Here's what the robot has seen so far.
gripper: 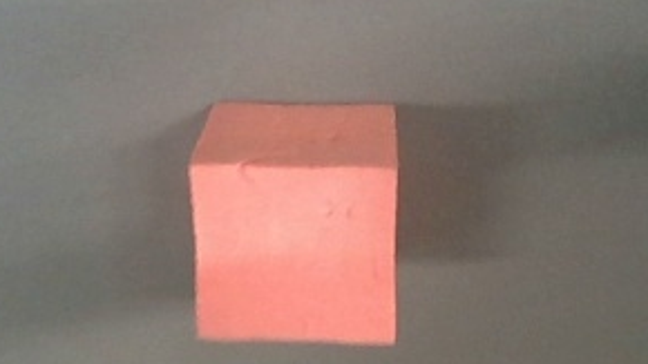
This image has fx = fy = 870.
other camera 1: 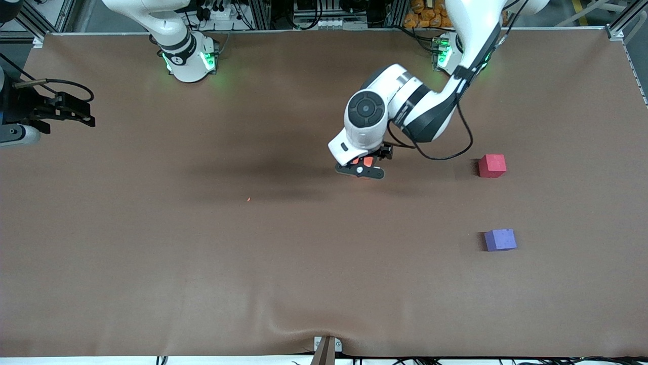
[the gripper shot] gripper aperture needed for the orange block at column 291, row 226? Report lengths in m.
0.059 m
